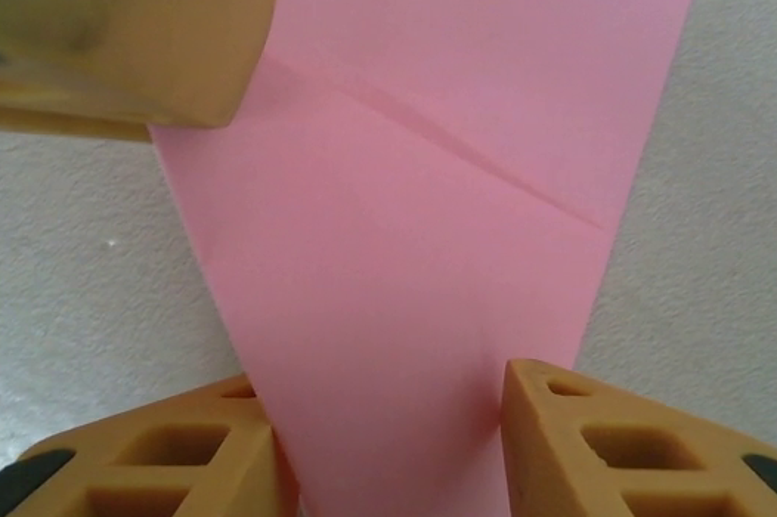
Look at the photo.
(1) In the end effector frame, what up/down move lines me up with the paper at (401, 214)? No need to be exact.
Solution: Approximately 2 centimeters up.
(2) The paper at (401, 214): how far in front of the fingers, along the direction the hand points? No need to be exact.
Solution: About 2 centimeters.
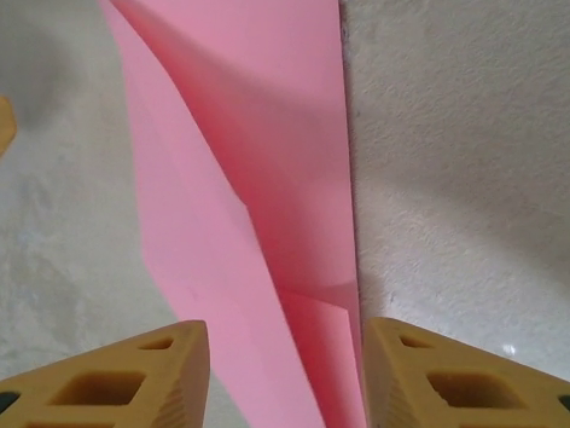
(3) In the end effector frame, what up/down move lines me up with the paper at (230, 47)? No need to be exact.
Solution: Approximately 4 centimeters up.
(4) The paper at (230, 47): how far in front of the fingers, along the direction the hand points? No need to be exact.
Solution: About 8 centimeters.
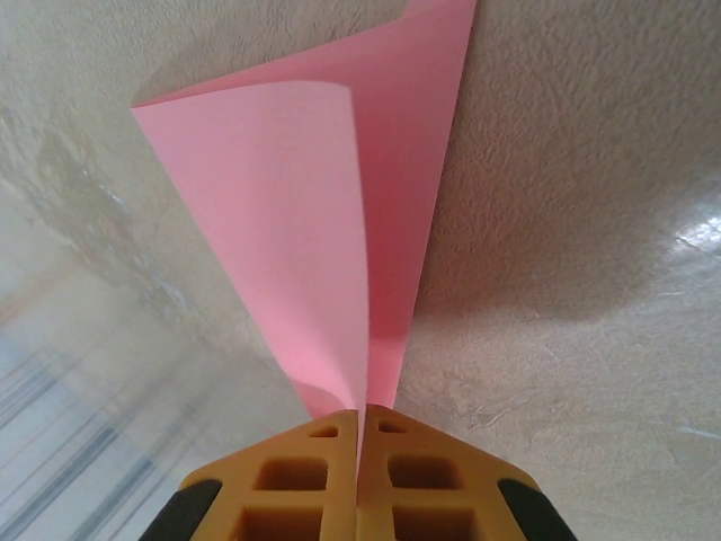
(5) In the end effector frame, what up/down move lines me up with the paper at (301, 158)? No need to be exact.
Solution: Approximately 5 centimeters up.
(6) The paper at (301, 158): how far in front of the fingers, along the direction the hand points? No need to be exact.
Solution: About 2 centimeters.
